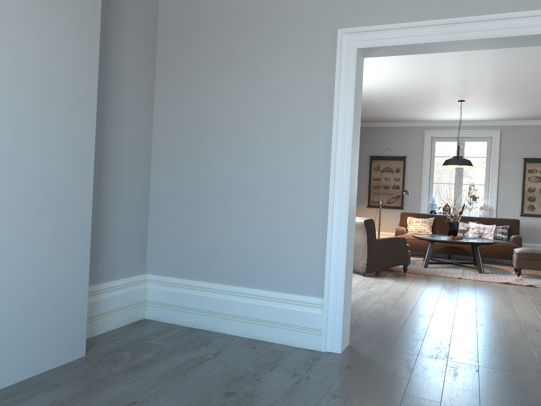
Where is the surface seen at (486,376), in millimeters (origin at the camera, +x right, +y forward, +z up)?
(1336, 2892, -1090)

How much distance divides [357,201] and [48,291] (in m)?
8.45

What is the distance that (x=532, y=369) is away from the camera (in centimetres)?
307

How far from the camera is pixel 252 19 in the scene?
3482 mm

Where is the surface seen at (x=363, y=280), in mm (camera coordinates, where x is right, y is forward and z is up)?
(1196, 6041, -1044)

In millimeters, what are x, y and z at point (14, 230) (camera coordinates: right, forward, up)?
(-1314, 2406, -158)

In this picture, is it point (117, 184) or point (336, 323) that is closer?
point (336, 323)

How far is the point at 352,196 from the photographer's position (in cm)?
325

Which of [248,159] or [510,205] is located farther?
[510,205]

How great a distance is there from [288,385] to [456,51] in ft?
7.76

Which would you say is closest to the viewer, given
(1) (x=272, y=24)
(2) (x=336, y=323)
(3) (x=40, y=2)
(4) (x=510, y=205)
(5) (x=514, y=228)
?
(3) (x=40, y=2)

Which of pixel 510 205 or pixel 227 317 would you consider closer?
pixel 227 317

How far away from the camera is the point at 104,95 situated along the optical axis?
3.32 metres

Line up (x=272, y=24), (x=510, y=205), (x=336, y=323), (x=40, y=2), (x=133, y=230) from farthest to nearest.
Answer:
1. (x=510, y=205)
2. (x=133, y=230)
3. (x=272, y=24)
4. (x=336, y=323)
5. (x=40, y=2)

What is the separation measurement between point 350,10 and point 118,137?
6.19 feet

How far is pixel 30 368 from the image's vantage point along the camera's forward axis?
8.33 ft

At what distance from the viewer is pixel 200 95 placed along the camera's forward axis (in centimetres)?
366

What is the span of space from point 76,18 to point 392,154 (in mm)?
8340

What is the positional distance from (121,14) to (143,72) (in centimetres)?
45

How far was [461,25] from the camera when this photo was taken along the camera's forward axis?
114 inches

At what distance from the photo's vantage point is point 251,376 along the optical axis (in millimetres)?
2713

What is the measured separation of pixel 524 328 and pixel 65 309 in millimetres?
3699

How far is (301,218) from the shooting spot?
3.32m
